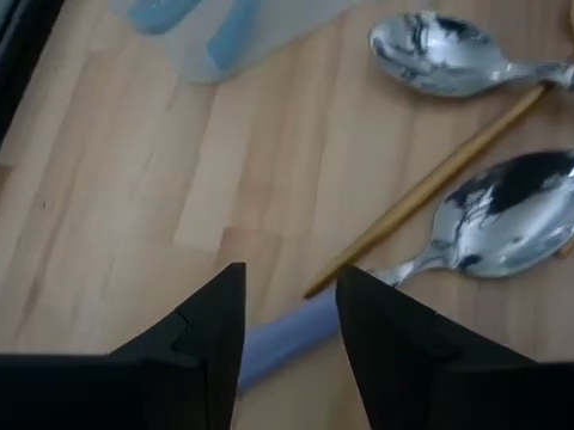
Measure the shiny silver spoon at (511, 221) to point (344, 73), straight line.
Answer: 9.2 cm
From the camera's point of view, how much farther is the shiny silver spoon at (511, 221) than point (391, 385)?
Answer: 5.3 cm
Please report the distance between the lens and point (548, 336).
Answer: 12.6 cm
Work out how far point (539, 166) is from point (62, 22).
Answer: 26.9 cm
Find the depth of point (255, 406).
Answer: 14.0 cm
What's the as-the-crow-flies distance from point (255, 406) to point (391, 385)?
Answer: 8.1 cm
